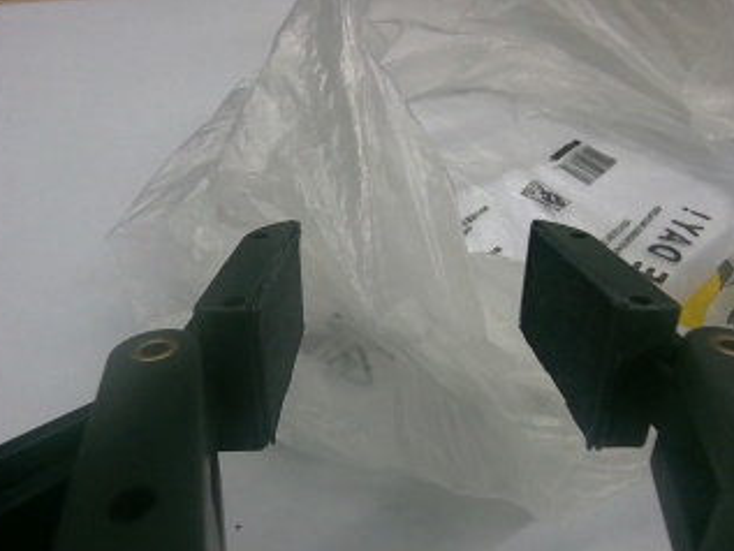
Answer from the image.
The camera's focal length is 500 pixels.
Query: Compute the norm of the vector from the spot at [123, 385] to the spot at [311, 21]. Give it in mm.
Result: Around 117 millimeters
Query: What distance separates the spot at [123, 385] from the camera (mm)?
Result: Around 68 millimeters
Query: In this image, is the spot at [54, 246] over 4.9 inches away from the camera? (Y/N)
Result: Y
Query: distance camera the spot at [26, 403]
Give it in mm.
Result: Around 152 millimeters
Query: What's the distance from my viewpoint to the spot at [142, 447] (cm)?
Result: Around 5.7 centimeters
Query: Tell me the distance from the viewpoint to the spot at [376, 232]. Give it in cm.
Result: Around 11.8 centimeters
